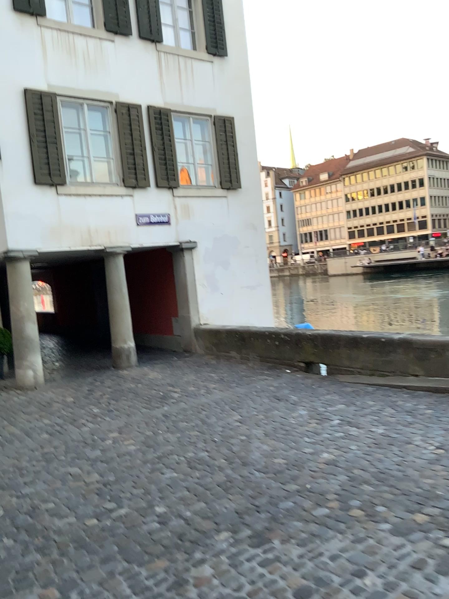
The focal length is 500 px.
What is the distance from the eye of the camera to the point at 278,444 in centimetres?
431

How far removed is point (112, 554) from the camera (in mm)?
2766

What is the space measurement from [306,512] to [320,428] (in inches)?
65.0

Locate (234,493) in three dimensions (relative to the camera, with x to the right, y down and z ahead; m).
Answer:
(0.07, 1.38, 3.41)

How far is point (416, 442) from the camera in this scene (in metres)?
4.12

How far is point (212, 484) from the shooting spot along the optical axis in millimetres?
3596

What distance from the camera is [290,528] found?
2877 mm

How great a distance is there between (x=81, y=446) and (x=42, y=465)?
18.5 inches

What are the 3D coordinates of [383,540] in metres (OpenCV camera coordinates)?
(0.86, 1.33, 2.67)

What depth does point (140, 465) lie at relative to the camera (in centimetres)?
410

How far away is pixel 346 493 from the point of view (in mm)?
3270

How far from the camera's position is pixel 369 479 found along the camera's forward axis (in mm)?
3461

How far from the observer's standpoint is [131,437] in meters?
4.83

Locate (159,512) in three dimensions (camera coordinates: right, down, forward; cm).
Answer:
(-42, 142, 322)
